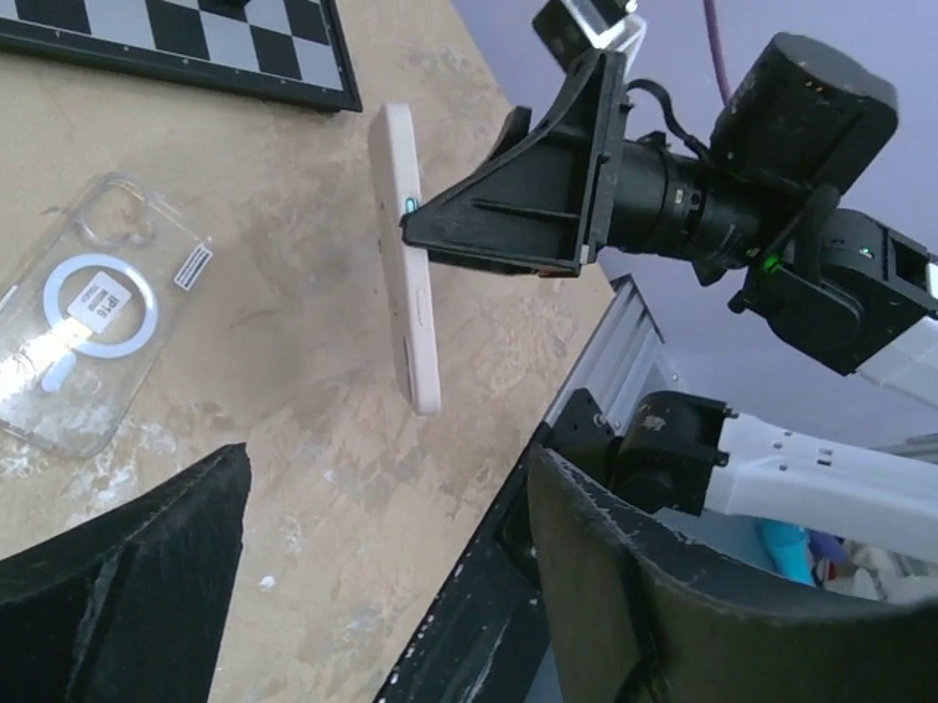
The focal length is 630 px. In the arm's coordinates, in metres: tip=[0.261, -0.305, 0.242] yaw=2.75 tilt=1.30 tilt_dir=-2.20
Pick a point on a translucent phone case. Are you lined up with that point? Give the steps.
Translucent phone case: pixel (60, 355)
Where the gripper would land, going straight down: (97, 531)
Gap right in the picture ≈ -0.033 m
Gap up in the picture ≈ 0.084 m
Picture right, in the arm's axes = (cos(yaw), sin(yaw)) = (cos(2.75), sin(2.75)) = (-0.924, 0.382)
Picture up, in the arm's axes = (-sin(yaw), cos(yaw)) = (-0.382, -0.924)
Move = gap right × picture right + gap up × picture up = -0.033 × (-0.924, 0.382) + 0.084 × (-0.382, -0.924) = (-0.002, -0.090) m
New position = tip + move = (0.261, -0.305) + (-0.002, -0.090) = (0.259, -0.395) m
Distance to move = √((-0.002)² + (-0.090)²) = 0.090 m
Lined up (within 0.02 m)? 0.090 ≥ 0.02, so no
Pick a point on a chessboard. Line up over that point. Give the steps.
Chessboard: pixel (258, 47)
Where the gripper would land, going straight down: (97, 531)
Gap right in the picture ≈ 0.036 m
Gap up in the picture ≈ 0.318 m
Picture right, in the arm's axes = (cos(yaw), sin(yaw)) = (cos(2.75), sin(2.75)) = (-0.924, 0.382)
Picture up, in the arm's axes = (-sin(yaw), cos(yaw)) = (-0.382, -0.924)
Move = gap right × picture right + gap up × picture up = 0.036 × (-0.924, 0.382) + 0.318 × (-0.382, -0.924) = (-0.155, -0.280) m
New position = tip + move = (0.261, -0.305) + (-0.155, -0.280) = (0.106, -0.585) m
Distance to move = √((-0.155)² + (-0.280)²) = 0.320 m
Lined up before the move (within 0.02 m)? 0.320 ≥ 0.02, so no
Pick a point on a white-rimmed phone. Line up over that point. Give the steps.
White-rimmed phone: pixel (392, 138)
Where the gripper would land, going straight down: (97, 531)
Gap right in the picture ≈ 0.049 m
Gap up in the picture ≈ 0.162 m
Picture right, in the arm's axes = (cos(yaw), sin(yaw)) = (cos(2.75), sin(2.75)) = (-0.924, 0.382)
Picture up, in the arm's axes = (-sin(yaw), cos(yaw)) = (-0.382, -0.924)
Move = gap right × picture right + gap up × picture up = 0.049 × (-0.924, 0.382) + 0.162 × (-0.382, -0.924) = (-0.107, -0.131) m
New position = tip + move = (0.261, -0.305) + (-0.107, -0.131) = (0.154, -0.436) m
Distance to move = √((-0.107)² + (-0.131)²) = 0.169 m
Lined up before the move (within 0.02 m)? 0.169 ≥ 0.02, so no
